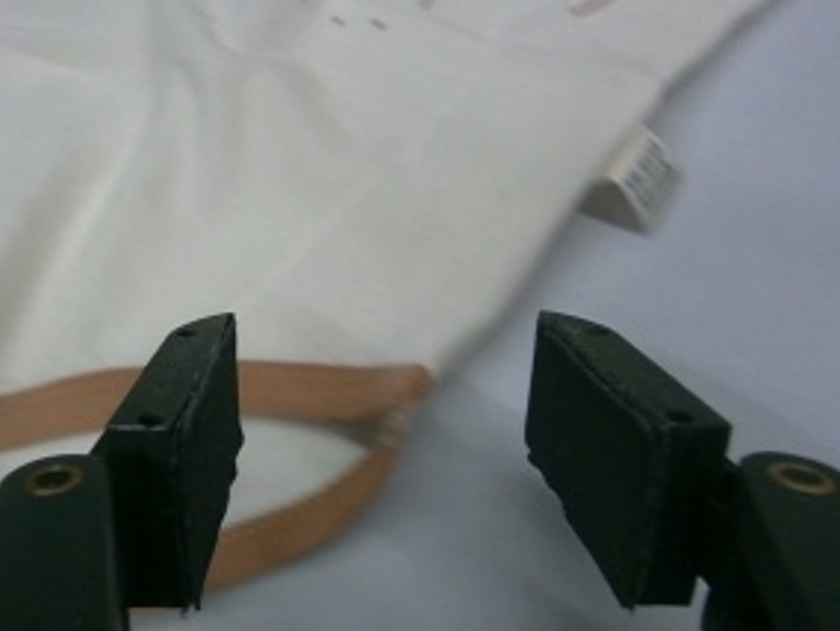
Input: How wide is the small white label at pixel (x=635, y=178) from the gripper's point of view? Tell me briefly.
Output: Probably around 1.6 cm.
